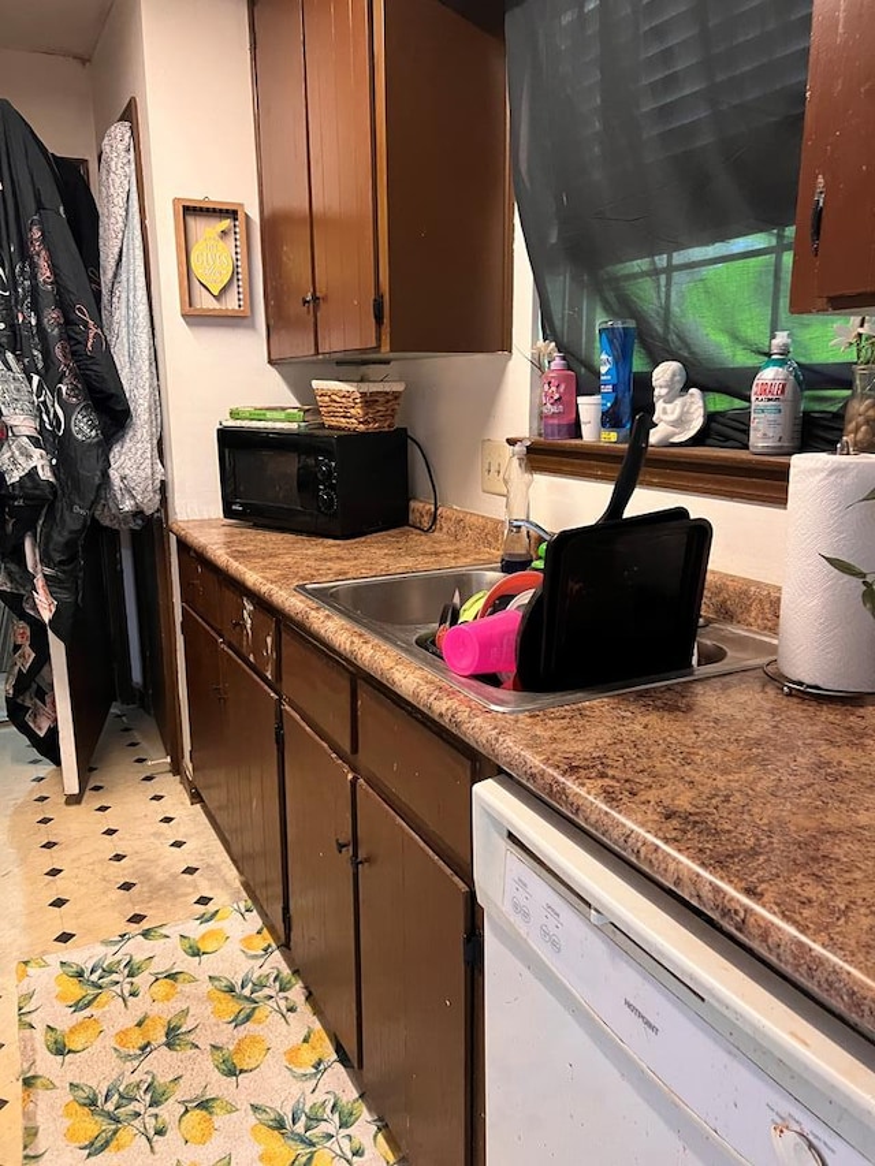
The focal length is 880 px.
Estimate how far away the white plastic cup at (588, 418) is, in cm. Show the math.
Edge pixels: (589, 395), (589, 442)
Real span: about 9.2 cm
Span in the image = 442 - 395 = 47 px
Distance from the camera = focal length * real span / span in the image = 880 * 9.2 / 47 = 172.3 cm
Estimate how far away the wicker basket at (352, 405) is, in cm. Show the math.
Edge pixels: (311, 388), (405, 390)
Real span: about 24.4 cm
Span in the image = sqrt((405 - 311)^2 + (390 - 388)^2) = 94 px
Distance from the camera = focal length * real span / span in the image = 880 * 24.4 / 94 = 228.4 cm
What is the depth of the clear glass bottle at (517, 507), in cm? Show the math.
Edge pixels: (521, 441), (515, 571)
Real span: about 27.3 cm
Span in the image = sqrt((521 - 515)^2 + (571 - 441)^2) = 130 px
Distance from the camera = focal length * real span / span in the image = 880 * 27.3 / 130 = 184.8 cm
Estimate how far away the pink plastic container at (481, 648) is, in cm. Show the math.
Edge pixels: (441, 644), (517, 644)
Real span: about 10.1 cm
Span in the image = 517 - 441 = 76 px
Distance from the camera = focal length * real span / span in the image = 880 * 10.1 / 76 = 116.9 cm
